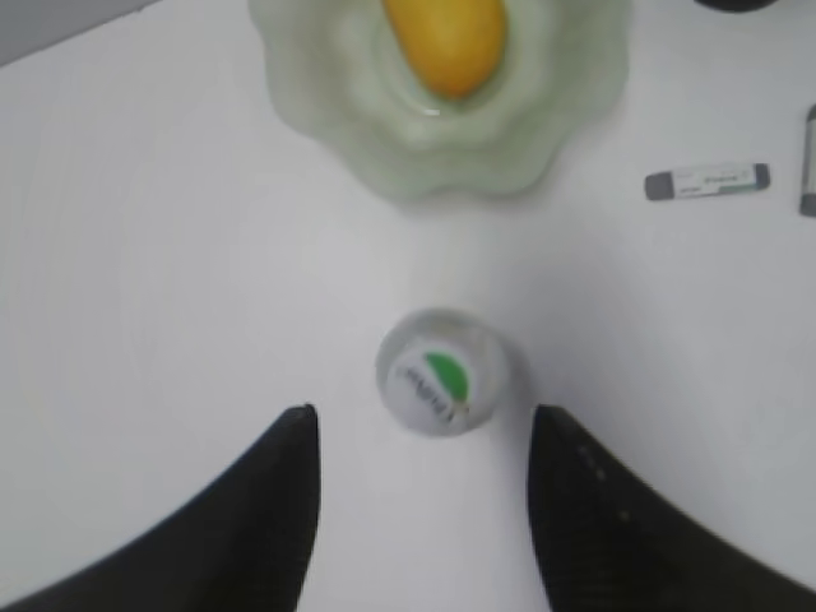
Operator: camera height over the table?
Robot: Approximately 14.9 in.
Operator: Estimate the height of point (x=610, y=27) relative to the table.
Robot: Approximately 1.8 in.
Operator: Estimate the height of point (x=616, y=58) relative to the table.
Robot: Approximately 1.9 in.
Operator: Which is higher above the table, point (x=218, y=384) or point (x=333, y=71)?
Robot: Point (x=333, y=71).
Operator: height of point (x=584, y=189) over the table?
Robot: Approximately 0.0 in.
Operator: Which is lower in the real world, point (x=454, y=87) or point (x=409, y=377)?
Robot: Point (x=454, y=87).
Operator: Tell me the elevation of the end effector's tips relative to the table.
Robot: Approximately 10.1 in.
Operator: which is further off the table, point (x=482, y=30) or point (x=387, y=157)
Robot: Point (x=482, y=30).
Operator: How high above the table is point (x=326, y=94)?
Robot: Approximately 1.3 in.
